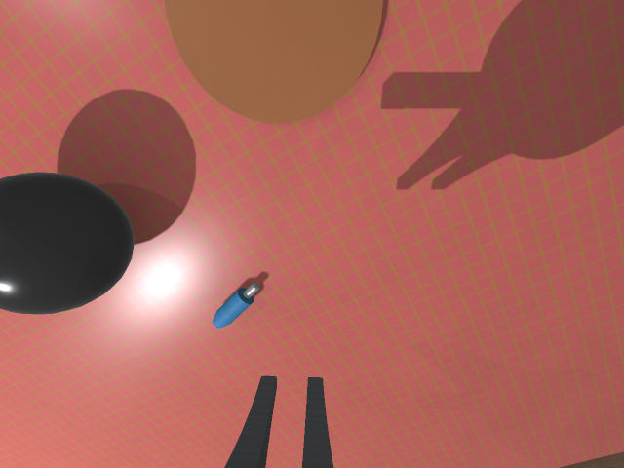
(1) Distance of pixel column 556, row 7 from the lens? I need it in m.
Solution: 0.128 m
(2) Is the plug at pixel column 235, row 305 or is the coaster at pixel column 275, row 52 the farther one from the camera?
Solution: the plug
(3) How far away does the ball at pixel column 58, row 243 sit from the point where this was shot? I need it in m.
Solution: 0.119 m
(4) camera distance: pixel column 612, row 352 less than pixel column 288, row 457?
Solution: yes
(5) Check if pixel column 497, row 200 is closer to camera than pixel column 479, row 311.
Solution: yes
